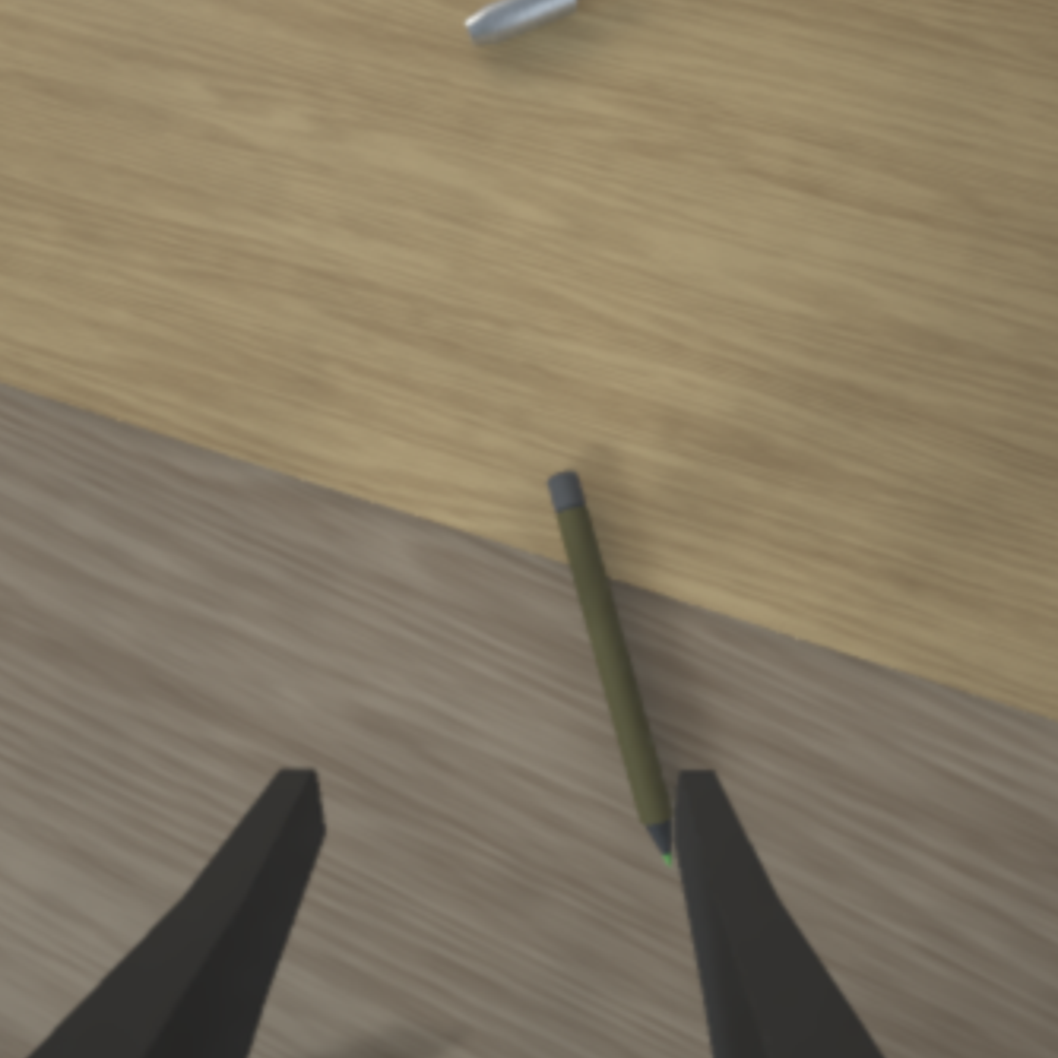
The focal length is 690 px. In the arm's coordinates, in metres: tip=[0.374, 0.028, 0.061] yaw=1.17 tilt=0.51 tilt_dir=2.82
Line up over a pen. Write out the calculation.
Pen: at (612, 660)
Where the gripper would land: (521, 753)
Offset right in the image ≈ 0.024 m
Offset up in the image ≈ 0.025 m
Image right, in the arm's axes = (cos(yaw), sin(yaw)) = (cos(1.17), sin(1.17)) = (0.390, 0.921)
Image up, in the arm's axes = (-sin(yaw), cos(yaw)) = (-0.921, 0.390)
Move = offset right × image right + offset up × image up = 0.024 × (0.390, 0.921) + 0.025 × (-0.921, 0.390) = (-0.014, 0.032) m
New position = tip + move = (0.374, 0.028) + (-0.014, 0.032) = (0.360, 0.060) m
Length of the move = √((-0.014)² + 0.032²) = 0.035 m
Lined up before moving (within 0.02 m)? 0.035 ≥ 0.02, so no
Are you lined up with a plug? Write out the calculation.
Plug: at (536, 4)
Where the gripper would land: (521, 753)
Offset right in the image ≈ 0.004 m
Offset up in the image ≈ 0.208 m
Image right, in the arm's axes = (cos(yaw), sin(yaw)) = (cos(1.17), sin(1.17)) = (0.390, 0.921)
Image up, in the arm's axes = (-sin(yaw), cos(yaw)) = (-0.921, 0.390)
Move = offset right × image right + offset up × image up = 0.004 × (0.390, 0.921) + 0.208 × (-0.921, 0.390) = (-0.190, 0.085) m
New position = tip + move = (0.374, 0.028) + (-0.190, 0.085) = (0.184, 0.113) m
Length of the move = √((-0.190)² + 0.085²) = 0.208 m
Lined up (within 0.02 m)? 0.208 ≥ 0.02, so no
